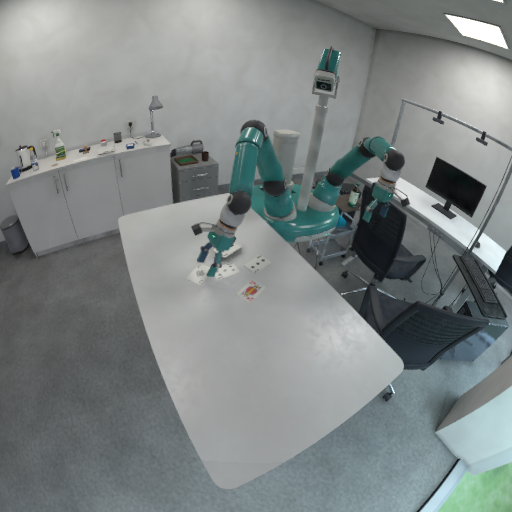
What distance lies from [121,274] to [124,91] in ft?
5.860

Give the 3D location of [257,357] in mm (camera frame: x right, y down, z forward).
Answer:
(4, 261, 642)

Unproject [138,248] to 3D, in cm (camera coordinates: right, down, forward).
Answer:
(-44.1, -2.8, 92.1)

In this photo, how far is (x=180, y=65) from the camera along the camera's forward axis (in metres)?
2.128

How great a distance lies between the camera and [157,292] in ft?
2.532

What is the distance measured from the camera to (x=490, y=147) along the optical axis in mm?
2125

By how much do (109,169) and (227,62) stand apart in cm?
170.8

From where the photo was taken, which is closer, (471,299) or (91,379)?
(91,379)

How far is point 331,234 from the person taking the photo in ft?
7.369

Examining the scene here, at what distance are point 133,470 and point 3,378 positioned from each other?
1175 mm

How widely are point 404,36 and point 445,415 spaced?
178.78 inches

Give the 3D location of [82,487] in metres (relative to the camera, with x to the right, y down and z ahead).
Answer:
(-0.921, 1.229, 0.784)

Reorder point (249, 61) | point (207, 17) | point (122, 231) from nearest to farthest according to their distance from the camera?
point (122, 231)
point (207, 17)
point (249, 61)

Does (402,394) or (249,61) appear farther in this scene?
(249,61)

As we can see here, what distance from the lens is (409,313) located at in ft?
2.859

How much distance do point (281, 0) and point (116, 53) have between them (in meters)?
1.956

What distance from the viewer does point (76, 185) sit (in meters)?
1.911

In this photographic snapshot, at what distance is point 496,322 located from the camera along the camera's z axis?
1298 millimetres

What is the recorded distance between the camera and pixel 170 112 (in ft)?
7.925

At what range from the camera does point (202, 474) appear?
100.8 centimetres

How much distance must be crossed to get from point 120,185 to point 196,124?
3.695 feet

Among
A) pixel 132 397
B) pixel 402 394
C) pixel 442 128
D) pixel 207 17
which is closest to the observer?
pixel 132 397
